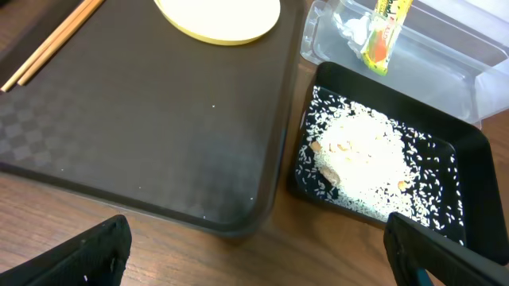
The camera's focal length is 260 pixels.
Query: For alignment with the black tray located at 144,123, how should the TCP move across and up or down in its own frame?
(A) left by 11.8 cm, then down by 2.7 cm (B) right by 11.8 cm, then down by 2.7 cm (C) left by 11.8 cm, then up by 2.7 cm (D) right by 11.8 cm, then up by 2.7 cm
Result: A
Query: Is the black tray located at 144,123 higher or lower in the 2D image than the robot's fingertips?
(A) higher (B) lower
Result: A
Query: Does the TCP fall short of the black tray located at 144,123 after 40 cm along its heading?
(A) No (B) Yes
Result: A
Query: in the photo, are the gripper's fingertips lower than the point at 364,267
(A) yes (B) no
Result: B
